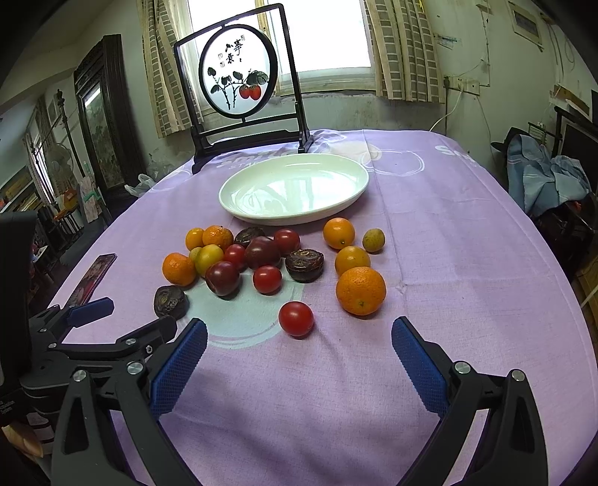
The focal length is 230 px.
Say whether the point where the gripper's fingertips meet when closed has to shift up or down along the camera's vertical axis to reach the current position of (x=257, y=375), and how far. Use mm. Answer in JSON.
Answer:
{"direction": "down", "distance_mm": 65}

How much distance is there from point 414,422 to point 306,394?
0.088 metres

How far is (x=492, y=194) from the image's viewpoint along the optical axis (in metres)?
0.311

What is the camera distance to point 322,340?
0.190 m

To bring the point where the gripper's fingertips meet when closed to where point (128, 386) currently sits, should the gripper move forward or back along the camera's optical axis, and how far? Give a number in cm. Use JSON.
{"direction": "back", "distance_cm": 7.8}

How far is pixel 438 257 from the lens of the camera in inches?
9.18

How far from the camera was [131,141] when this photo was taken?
1199 mm

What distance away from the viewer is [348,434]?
0.126 meters

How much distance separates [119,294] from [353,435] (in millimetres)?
360

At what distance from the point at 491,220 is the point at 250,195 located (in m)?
0.415

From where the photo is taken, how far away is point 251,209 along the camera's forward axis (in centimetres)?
36.5

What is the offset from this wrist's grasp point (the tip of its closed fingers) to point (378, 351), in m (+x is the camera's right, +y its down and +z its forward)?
(0.064, 0.044, 0.043)

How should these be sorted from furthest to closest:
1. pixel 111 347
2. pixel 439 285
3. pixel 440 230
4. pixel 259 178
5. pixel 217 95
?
pixel 217 95
pixel 259 178
pixel 440 230
pixel 439 285
pixel 111 347

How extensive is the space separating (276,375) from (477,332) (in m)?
0.185

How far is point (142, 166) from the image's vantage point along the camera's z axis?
4.496 feet

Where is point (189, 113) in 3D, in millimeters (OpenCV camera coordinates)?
(-347, -442, 564)

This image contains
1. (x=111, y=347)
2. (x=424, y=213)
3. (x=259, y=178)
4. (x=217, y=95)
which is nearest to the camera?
(x=111, y=347)

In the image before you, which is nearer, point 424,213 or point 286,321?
point 286,321

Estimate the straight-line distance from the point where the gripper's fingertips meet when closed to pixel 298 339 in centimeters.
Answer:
7.7

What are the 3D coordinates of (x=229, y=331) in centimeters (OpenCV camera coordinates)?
(-7.0, 7.5, 21.0)

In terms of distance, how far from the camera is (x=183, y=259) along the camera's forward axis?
0.254m

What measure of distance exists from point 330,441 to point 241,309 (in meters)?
0.155

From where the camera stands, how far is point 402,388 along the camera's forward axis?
143 mm

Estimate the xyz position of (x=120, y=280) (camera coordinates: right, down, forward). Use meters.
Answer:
(-0.303, 0.043, 0.300)

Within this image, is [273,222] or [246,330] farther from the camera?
[273,222]

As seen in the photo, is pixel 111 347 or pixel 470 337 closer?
pixel 111 347

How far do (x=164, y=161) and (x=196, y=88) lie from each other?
2.072ft
